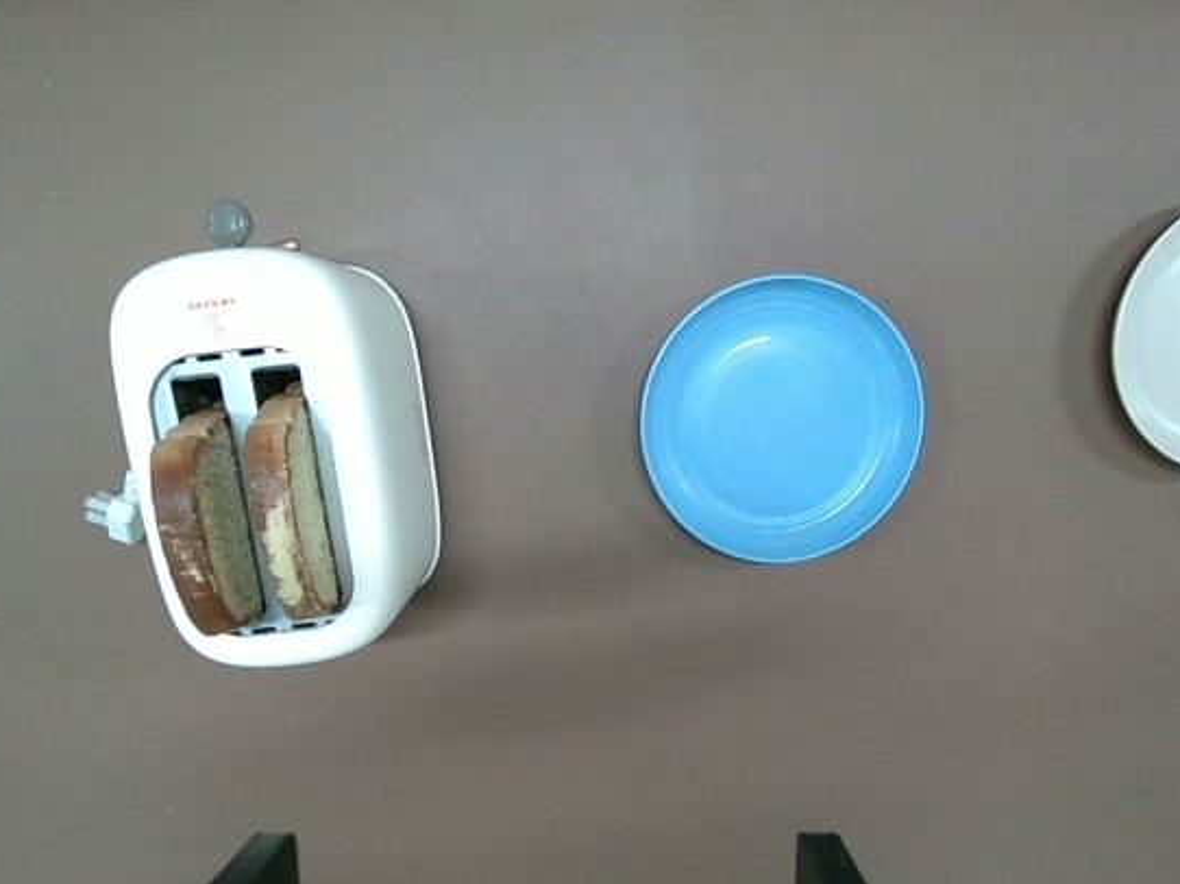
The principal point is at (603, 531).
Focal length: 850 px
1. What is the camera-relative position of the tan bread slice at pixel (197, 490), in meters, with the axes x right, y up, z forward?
(-0.187, 0.019, 0.386)
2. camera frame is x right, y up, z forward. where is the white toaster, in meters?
(-0.190, 0.103, 0.423)
